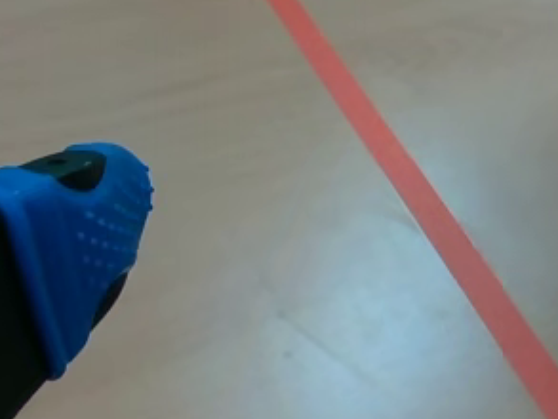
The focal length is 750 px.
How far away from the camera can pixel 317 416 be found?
13.10 inches

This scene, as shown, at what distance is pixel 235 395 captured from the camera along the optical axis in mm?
339

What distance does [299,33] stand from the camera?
49.2 centimetres

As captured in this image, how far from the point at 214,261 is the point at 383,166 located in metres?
0.11

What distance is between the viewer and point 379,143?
43.2 centimetres

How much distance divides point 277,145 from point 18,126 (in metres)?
0.14

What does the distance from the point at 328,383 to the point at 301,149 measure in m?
0.14

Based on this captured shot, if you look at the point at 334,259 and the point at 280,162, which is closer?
the point at 334,259

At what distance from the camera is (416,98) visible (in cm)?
45.6

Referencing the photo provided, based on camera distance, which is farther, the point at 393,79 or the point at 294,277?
the point at 393,79

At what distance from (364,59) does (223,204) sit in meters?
0.14

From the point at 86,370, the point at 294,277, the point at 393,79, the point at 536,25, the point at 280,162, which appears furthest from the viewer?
the point at 536,25

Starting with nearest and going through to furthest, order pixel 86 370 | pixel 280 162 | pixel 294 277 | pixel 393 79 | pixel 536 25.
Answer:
pixel 86 370 < pixel 294 277 < pixel 280 162 < pixel 393 79 < pixel 536 25

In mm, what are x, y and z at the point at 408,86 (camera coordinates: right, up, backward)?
(81, 77, -462)

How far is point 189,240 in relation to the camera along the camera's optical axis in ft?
1.28

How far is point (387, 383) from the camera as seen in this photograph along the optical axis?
0.34 meters

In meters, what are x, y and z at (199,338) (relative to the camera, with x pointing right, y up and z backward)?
(-0.035, -0.058, -0.356)

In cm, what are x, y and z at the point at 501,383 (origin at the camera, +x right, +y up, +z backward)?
(10.2, -8.0, -33.9)

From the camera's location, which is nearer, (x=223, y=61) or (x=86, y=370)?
(x=86, y=370)

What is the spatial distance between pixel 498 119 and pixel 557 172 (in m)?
0.05

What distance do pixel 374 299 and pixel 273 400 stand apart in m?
0.07

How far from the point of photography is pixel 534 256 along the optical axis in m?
0.38

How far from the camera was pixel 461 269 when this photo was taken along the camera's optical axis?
14.87 inches
